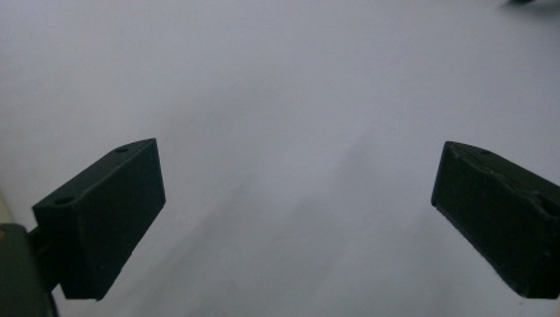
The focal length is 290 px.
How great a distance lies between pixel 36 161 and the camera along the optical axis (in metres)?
0.14

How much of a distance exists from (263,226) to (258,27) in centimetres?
13.2

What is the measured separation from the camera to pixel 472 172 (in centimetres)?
7.2

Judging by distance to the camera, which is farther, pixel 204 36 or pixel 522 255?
pixel 204 36

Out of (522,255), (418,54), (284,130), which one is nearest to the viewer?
(522,255)

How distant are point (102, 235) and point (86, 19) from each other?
0.19 metres

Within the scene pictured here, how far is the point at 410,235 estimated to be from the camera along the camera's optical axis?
0.13 metres

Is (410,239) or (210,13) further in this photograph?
(210,13)

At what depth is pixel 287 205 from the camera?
134 millimetres

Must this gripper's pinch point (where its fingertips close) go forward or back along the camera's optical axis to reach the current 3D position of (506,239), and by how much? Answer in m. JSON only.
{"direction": "back", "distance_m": 0.049}

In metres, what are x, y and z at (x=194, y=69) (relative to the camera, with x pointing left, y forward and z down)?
(0.051, 0.171, -0.053)

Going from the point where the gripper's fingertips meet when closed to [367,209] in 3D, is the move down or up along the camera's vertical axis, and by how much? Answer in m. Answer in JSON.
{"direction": "down", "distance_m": 0.022}

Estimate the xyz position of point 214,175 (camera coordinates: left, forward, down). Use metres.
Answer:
(0.032, 0.140, 0.008)

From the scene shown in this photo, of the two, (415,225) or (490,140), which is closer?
(415,225)

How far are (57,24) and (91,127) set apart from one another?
0.09 meters

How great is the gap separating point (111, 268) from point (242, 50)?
14.8 cm

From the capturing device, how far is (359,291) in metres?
0.12

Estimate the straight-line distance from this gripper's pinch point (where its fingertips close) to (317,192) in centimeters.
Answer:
3.1

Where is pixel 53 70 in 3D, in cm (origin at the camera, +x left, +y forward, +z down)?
(13.2, 16.6, -5.2)

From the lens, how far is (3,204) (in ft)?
0.41

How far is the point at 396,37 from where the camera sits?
0.19 meters

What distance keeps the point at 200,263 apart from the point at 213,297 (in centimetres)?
1.5

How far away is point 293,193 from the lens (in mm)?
137

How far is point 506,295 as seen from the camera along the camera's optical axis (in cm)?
11.9

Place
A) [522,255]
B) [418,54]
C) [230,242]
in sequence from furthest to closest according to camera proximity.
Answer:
1. [418,54]
2. [230,242]
3. [522,255]

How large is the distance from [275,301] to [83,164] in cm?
11.2

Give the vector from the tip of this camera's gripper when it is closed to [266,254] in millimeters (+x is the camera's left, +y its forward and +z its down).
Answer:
(16, 12, 39)
